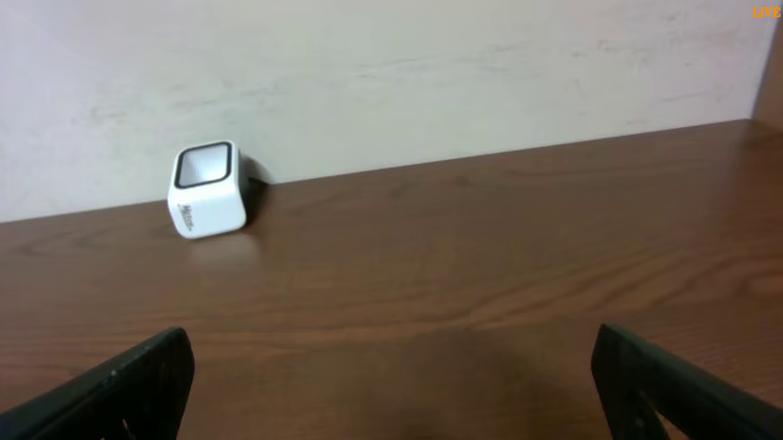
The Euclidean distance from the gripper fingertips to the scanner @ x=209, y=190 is 0.438 m.
